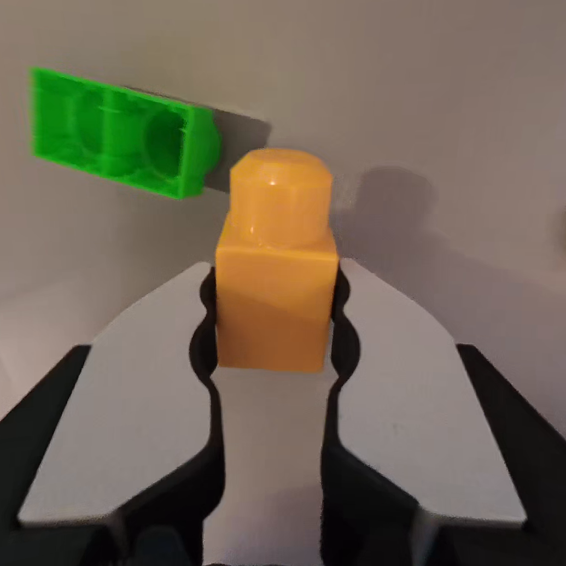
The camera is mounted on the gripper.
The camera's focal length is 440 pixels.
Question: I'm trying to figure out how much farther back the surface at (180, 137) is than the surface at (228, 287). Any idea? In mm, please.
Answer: 75 mm

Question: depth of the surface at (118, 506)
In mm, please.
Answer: 61 mm

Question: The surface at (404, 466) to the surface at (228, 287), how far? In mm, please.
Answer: 65 mm

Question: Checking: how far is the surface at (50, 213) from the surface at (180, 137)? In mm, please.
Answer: 87 mm

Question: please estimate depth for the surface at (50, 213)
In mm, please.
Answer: 225 mm

